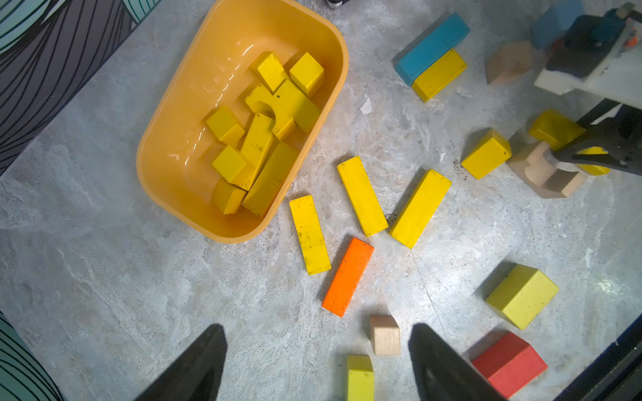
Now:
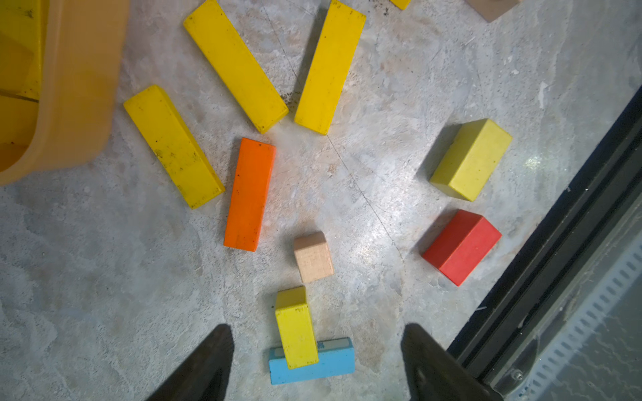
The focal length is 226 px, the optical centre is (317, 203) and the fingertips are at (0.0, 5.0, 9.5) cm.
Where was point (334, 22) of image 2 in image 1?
[430, 181]
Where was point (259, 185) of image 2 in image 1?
[357, 270]
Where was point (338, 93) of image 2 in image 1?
[425, 224]
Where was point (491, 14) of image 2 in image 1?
[545, 194]
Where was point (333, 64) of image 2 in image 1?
[425, 205]
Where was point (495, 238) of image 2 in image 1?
[541, 368]
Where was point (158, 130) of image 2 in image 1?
[304, 220]
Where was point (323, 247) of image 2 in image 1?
[396, 330]
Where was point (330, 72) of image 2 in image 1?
[421, 209]
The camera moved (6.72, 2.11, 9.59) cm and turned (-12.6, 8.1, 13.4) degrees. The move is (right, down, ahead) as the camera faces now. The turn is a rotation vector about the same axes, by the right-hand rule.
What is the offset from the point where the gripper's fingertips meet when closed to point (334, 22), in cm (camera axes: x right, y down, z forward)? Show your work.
Same point in image 1: (430, 181)
Lens distortion: small, but non-square pixels can throw off triangulation
Depth by eye: about 17.3 cm
Right of the camera: about 1.3 cm
Down from the camera: about -13.0 cm
Offset = (right, down, depth) - fingertips = (1.3, -13.0, 17.3) - (0.0, 5.0, 9.5) = (1.3, -18.0, 7.8) cm
Between the fingers? no
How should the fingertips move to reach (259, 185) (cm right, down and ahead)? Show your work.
Same point in image 1: (357, 270)
Lens distortion: small
Without the rotation = (357, 270) rotated by (12.6, -8.1, -13.4) degrees = (332, 211)
Parallax in x = 332 - 259 = 73 px
Pixels from centre = 332 - 317 = 15 px
Depth = (focal length * move right - pixels from centre * move ahead) / parallax = (226 * 6.72 - 15 * 9.59) / 73 = (1518.72 - 143.85) / 73 = 1374.87 / 73 = 18.8 cm
Right of the camera = (x - centre x) * depth / focal length = (259 - 317) * 18.8 / 226 = -4.8 cm
Down from the camera = (y - centre y) * depth / focal length = (185 - 203) * 18.8 / 226 = -1.5 cm
Offset = (right, down, depth) - fingertips = (-4.8, -1.5, 18.8) - (0.0, 5.0, 9.5) = (-4.8, -6.5, 9.3) cm
Between the fingers? no
